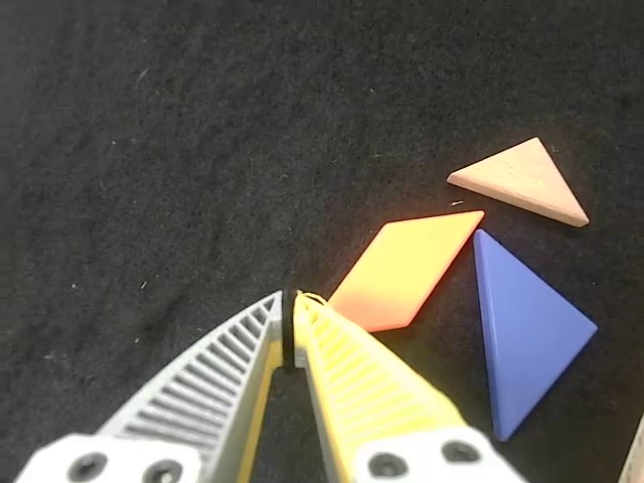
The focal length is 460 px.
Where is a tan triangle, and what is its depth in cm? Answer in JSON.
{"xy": [524, 182], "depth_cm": 15.8}
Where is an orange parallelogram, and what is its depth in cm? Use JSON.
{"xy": [408, 267], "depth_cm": 14.9}
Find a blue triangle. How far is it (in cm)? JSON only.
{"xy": [524, 327], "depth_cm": 14.4}
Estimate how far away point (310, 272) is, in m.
0.161
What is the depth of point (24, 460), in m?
0.149
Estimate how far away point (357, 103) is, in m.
0.177
